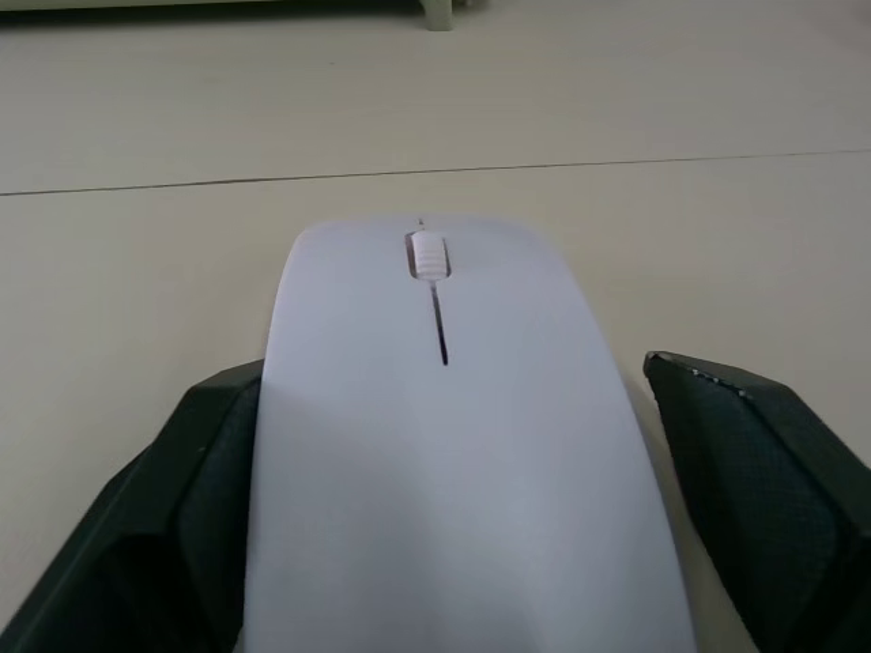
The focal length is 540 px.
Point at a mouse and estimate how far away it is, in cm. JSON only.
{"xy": [457, 499], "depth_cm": 7.0}
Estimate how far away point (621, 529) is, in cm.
6.9
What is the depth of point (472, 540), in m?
0.067
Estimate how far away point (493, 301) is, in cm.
9.4
